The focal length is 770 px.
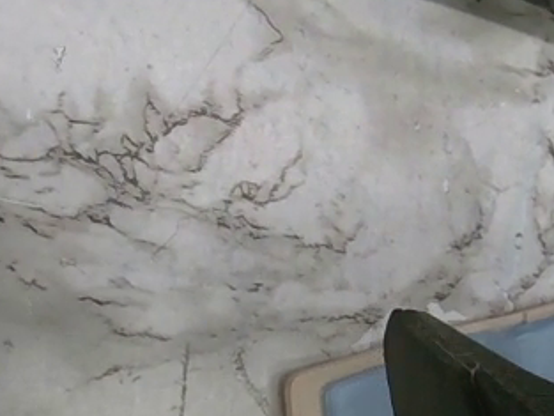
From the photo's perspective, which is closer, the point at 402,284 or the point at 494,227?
the point at 402,284

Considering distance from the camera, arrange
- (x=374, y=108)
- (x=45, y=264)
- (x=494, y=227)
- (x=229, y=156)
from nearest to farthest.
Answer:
(x=45, y=264), (x=229, y=156), (x=374, y=108), (x=494, y=227)

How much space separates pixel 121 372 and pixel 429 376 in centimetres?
11.1

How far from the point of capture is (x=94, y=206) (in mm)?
206

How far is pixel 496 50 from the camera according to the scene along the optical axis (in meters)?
0.279

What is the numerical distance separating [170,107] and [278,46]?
0.040 meters

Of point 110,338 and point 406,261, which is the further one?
point 406,261

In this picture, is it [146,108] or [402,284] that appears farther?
[402,284]

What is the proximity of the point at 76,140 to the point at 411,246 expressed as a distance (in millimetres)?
120

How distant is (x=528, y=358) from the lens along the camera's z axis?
0.283 metres

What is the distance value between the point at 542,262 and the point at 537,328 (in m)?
0.025

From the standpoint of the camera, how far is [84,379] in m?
0.207

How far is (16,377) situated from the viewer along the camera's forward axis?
197mm

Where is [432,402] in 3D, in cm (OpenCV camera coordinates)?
(2.4, 3.1, 12.4)

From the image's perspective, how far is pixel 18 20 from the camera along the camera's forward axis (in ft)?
0.637

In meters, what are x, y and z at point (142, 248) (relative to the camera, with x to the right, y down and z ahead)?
(-0.038, 0.012, 0.214)

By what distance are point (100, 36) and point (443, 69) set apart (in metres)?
0.121

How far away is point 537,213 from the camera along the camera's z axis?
0.961 ft

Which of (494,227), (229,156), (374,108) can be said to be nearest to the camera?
(229,156)

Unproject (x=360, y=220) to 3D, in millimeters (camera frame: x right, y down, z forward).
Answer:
(26, 4, 252)

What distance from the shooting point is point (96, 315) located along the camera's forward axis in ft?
0.682

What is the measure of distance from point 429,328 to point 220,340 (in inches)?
4.18

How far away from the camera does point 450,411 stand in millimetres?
116
